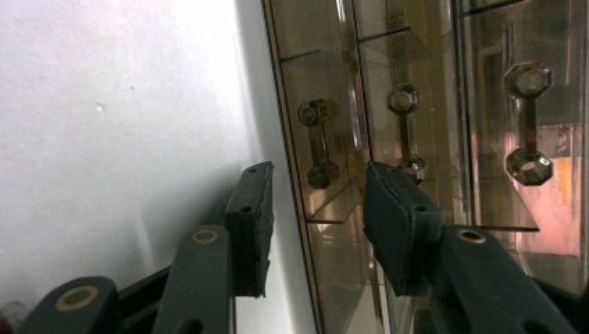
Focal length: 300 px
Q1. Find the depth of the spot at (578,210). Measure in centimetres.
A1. The depth is 9.2cm.

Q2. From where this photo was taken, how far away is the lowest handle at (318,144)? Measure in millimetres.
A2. Maybe 126mm.

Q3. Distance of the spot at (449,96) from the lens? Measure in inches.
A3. About 3.9in.

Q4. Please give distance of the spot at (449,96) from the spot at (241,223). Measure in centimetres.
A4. Around 7.9cm.

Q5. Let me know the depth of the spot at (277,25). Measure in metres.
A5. Maybe 0.124m.

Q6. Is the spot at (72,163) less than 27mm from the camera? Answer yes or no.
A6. No.

